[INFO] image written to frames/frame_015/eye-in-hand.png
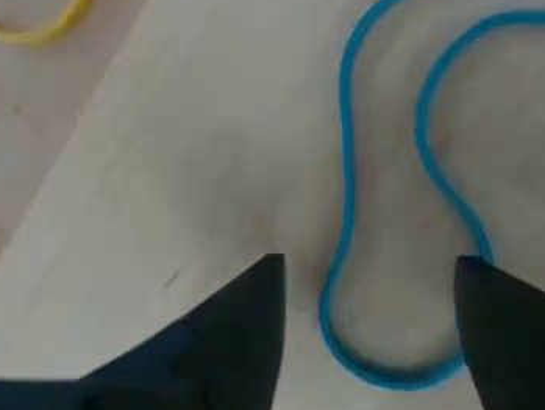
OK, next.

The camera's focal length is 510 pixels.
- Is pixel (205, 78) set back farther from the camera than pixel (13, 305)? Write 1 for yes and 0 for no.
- 0
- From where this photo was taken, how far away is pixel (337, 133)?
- about 10.4 centimeters
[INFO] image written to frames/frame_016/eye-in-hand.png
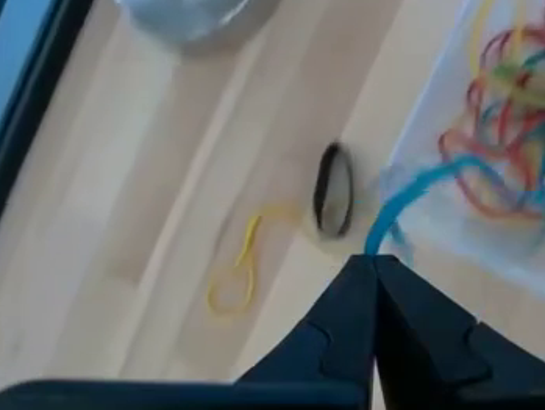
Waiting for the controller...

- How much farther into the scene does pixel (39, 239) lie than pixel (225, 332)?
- about 6.7 centimeters
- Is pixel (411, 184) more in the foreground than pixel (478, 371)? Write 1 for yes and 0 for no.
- 0
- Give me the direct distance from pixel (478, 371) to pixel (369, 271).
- about 3.7 centimeters
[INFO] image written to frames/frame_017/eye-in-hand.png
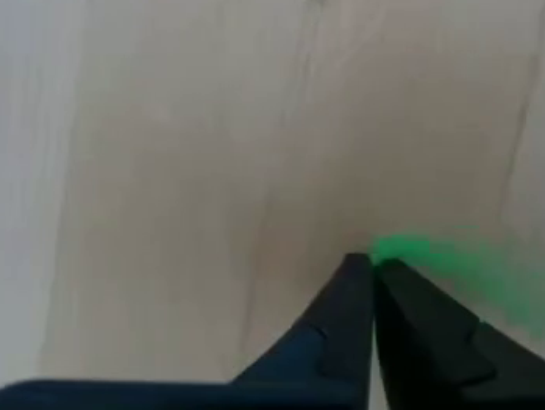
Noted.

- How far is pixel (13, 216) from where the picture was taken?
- about 11.3 centimeters
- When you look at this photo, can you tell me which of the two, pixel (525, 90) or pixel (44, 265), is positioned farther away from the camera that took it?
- pixel (44, 265)
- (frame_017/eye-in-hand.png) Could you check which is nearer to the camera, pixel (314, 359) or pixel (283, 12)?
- pixel (314, 359)
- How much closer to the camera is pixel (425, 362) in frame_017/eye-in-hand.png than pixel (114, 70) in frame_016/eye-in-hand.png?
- 33.7 centimeters
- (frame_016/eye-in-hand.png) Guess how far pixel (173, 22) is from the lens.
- about 34.8 centimeters
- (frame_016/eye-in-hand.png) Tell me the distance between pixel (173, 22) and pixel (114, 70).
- about 8.2 centimeters
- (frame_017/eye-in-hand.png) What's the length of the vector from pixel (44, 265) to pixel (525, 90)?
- about 10.5 centimeters
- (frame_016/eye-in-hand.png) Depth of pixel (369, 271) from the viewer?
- about 9.5 centimeters
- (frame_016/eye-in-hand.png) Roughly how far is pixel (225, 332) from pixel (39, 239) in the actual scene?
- about 17.7 centimeters
